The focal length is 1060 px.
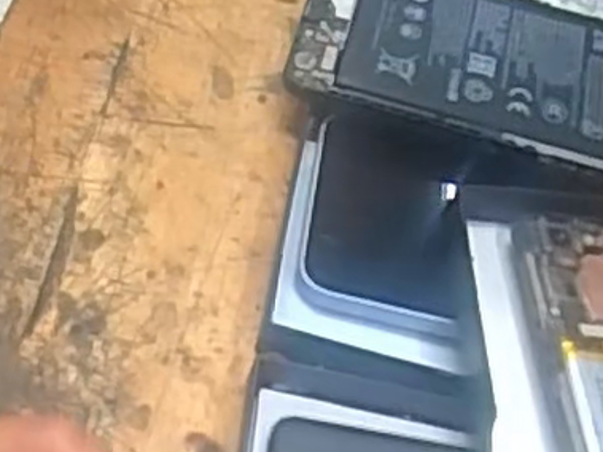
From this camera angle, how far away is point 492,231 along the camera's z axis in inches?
13.59

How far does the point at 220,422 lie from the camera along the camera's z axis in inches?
12.24

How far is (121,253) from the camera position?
335 mm

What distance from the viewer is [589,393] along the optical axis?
0.31 metres

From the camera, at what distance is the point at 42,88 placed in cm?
36.3

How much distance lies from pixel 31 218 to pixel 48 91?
0.06 meters

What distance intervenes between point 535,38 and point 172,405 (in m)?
0.19

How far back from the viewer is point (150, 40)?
15.36 inches

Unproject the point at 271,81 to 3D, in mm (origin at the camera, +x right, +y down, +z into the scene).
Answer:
(-12, -54, 390)

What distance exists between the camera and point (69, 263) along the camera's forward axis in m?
0.33

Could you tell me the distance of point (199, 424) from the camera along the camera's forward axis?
0.31m

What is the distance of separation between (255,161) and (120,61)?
0.211ft

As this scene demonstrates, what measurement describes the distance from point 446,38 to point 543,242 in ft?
0.28

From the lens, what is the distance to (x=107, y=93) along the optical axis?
14.61 inches

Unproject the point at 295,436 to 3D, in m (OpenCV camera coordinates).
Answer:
(-0.002, 0.058, 0.303)

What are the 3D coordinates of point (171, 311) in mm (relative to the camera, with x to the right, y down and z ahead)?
(-41, 26, 327)

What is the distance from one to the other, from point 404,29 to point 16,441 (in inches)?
8.00
